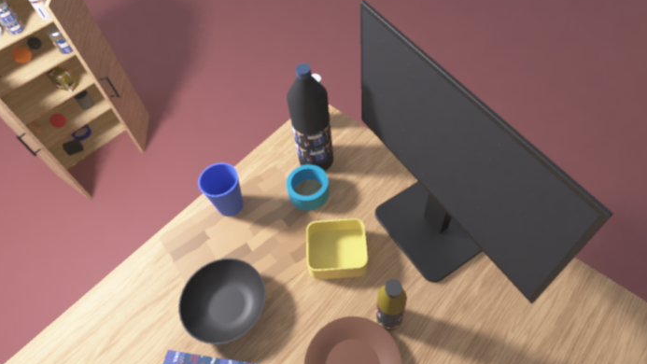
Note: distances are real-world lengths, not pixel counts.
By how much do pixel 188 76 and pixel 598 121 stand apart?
224.3cm

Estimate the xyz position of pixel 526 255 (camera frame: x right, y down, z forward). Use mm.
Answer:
(328, 118, 751)

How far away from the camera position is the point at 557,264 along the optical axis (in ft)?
2.259

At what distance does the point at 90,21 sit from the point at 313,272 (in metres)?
1.645

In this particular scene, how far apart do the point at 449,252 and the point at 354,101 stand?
1.619 metres

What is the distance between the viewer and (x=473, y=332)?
927mm

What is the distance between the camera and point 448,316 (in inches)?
37.31

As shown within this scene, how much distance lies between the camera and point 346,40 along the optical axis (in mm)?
2784

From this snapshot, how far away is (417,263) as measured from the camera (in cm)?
100.3

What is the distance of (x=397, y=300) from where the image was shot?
826 millimetres

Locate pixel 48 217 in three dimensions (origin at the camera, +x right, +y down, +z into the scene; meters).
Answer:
(-1.293, 0.167, 2.254)

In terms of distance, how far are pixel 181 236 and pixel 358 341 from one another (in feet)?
1.524

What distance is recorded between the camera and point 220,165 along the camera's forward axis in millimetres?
1057

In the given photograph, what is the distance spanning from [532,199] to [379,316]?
389 millimetres

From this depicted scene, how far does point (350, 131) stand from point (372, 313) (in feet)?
1.575

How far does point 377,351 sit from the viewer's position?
918 millimetres

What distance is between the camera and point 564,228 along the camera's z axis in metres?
0.632

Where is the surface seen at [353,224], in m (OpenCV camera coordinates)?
(0.067, 0.094, 1.046)
